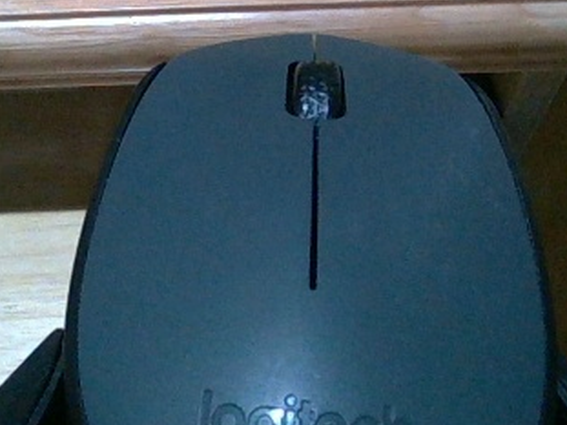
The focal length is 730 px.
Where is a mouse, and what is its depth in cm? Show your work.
Pixel: (310, 345)
Edge pixels: (66, 325), (551, 325)
Size in pixels = 551 - 66 = 485 px
Actual size ≈ 5.3 cm
Distance = focal length × actual size / size in pixels = 730 × 5.3 / 485 = 8.0 cm
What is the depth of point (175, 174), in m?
0.09
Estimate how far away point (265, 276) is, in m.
0.08
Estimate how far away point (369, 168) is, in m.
0.09
